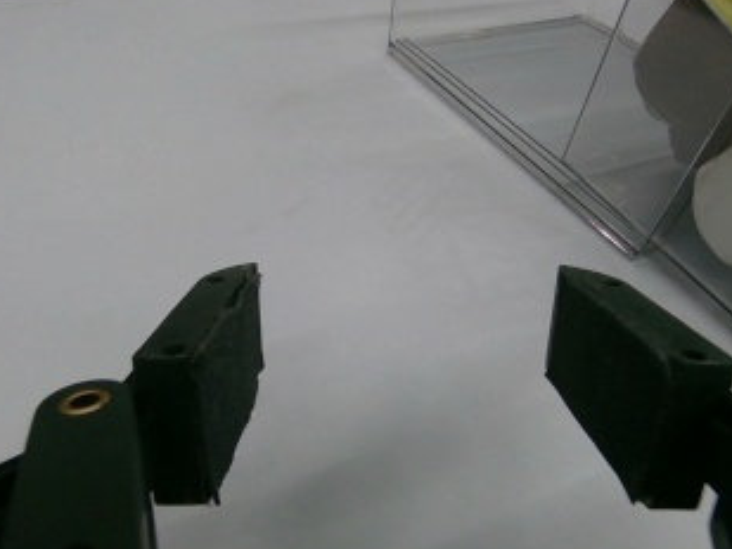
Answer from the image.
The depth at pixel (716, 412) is 7 cm.
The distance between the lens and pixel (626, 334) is 8 cm.
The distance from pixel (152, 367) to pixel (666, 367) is 7 cm.
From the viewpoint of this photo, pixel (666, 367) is 7 cm away.
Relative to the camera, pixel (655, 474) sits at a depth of 7 cm.
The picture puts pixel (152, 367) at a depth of 6 cm.
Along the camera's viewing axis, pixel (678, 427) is 7 cm out.
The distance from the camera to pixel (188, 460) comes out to 7 cm.
